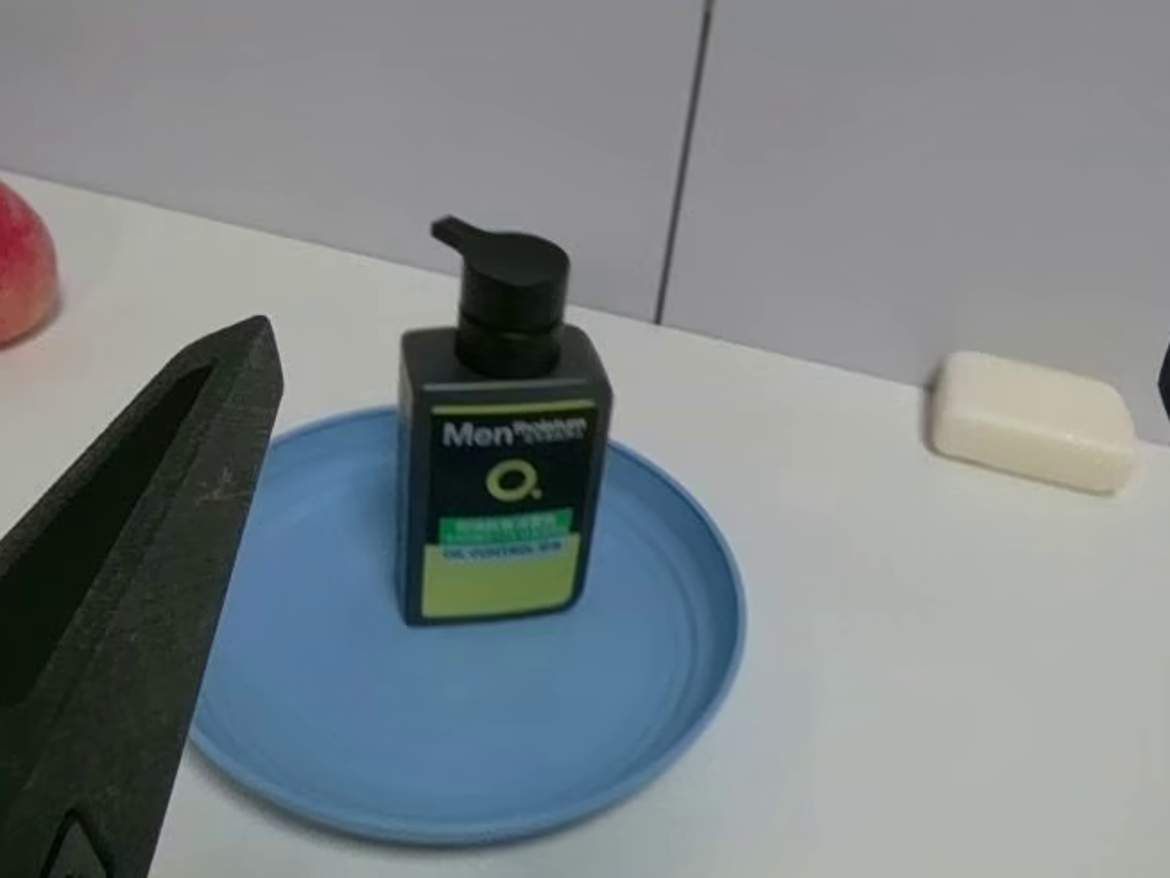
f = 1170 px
width of the bottle?
[A] 6.4 cm [B] 3.8 cm
-> [A] 6.4 cm
Work out how far the bottle @ (507, 398) is from the plate @ (443, 733).
[A] 23.9 cm [B] 11.1 cm
-> [B] 11.1 cm
